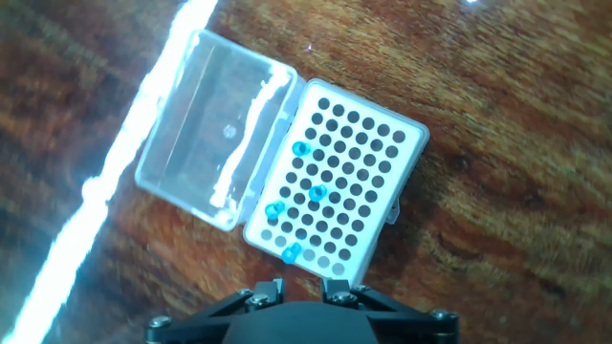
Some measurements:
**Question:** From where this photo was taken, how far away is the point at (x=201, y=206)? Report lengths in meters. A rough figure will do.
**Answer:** about 0.34 meters

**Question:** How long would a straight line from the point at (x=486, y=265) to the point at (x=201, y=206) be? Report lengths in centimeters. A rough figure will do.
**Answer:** about 23 centimeters

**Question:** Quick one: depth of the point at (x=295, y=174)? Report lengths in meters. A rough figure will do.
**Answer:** about 0.28 meters

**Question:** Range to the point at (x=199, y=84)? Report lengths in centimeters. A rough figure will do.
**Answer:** about 34 centimeters

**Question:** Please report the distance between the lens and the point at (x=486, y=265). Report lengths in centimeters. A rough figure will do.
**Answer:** about 33 centimeters

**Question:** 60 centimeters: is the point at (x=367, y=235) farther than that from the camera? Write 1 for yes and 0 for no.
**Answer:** 0

